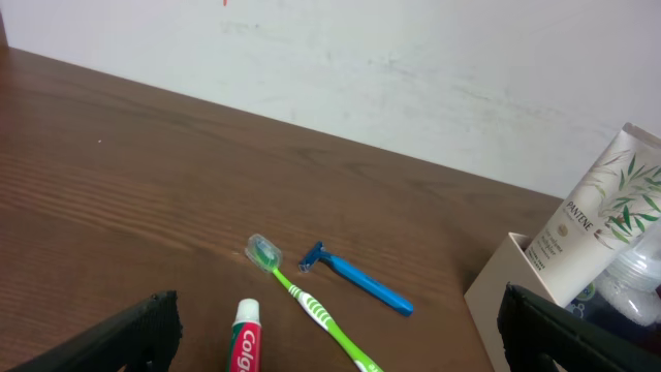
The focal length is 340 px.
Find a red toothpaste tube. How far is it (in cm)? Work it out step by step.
Pixel: (246, 327)
Opposite edges: (232, 335), (260, 336)
Size in pixels = sqrt((260 - 232)^2 + (336 - 335)^2) = 28 px
Real size ≈ 1.9 cm
Distance from the camera = focal length * real size / size in pixels = 340 * 1.9 / 28 = 23.1 cm
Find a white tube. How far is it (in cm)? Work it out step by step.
Pixel: (609, 210)
Opposite edges: (572, 192), (632, 240)
Size in pixels = sqrt((632 - 572)^2 + (240 - 192)^2) = 77 px
Real size ≈ 5.5 cm
Distance from the camera = focal length * real size / size in pixels = 340 * 5.5 / 77 = 24.3 cm
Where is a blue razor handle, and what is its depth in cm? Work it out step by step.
Pixel: (377, 289)
Opposite edges: (324, 255), (411, 311)
Size in pixels = sqrt((411 - 324)^2 + (311 - 255)^2) = 103 px
Real size ≈ 9.7 cm
Distance from the camera = focal length * real size / size in pixels = 340 * 9.7 / 103 = 32.0 cm
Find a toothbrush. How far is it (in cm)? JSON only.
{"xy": [262, 252], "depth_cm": 31.5}
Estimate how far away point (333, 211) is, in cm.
42.6
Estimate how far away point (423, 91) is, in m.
0.570
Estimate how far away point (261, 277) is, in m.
0.308
